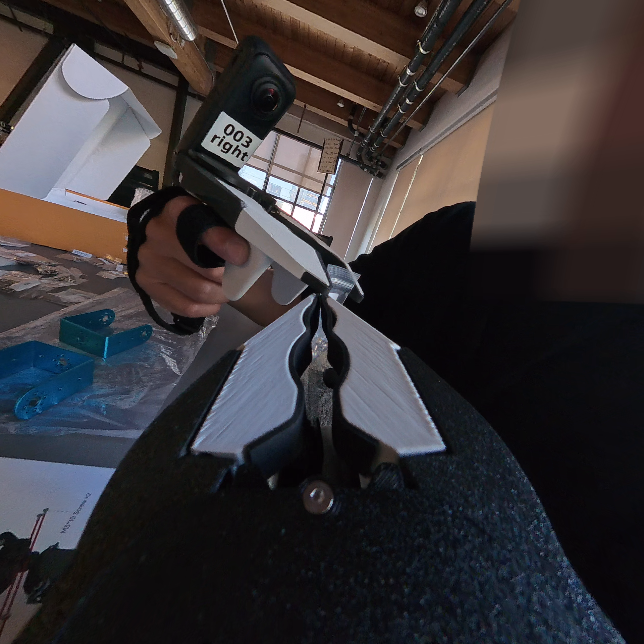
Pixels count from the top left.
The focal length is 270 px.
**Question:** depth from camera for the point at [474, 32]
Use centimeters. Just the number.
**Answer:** 276.1

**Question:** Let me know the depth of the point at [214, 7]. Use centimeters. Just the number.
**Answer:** 376.8

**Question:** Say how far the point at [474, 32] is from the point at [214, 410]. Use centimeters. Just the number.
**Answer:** 432.2

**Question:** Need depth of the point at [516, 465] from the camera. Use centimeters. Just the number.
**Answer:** 6.1

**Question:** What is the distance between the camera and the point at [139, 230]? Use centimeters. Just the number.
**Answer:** 19.7

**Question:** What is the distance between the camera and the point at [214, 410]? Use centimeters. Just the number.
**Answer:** 7.3

